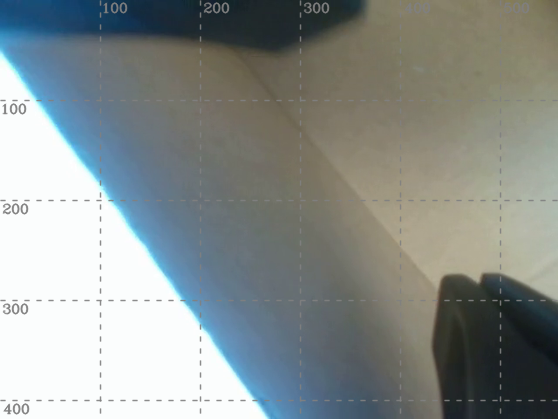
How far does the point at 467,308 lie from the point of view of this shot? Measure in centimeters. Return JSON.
{"estimate_cm": 10}
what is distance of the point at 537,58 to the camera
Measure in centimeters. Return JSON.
{"estimate_cm": 17}
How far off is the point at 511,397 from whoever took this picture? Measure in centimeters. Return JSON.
{"estimate_cm": 7}
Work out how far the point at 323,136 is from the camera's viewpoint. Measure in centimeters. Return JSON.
{"estimate_cm": 20}
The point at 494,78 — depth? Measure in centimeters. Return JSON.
{"estimate_cm": 18}
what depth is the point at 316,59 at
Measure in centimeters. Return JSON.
{"estimate_cm": 20}
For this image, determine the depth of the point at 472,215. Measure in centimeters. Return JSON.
{"estimate_cm": 19}
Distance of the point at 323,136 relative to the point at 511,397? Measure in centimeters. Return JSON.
{"estimate_cm": 14}
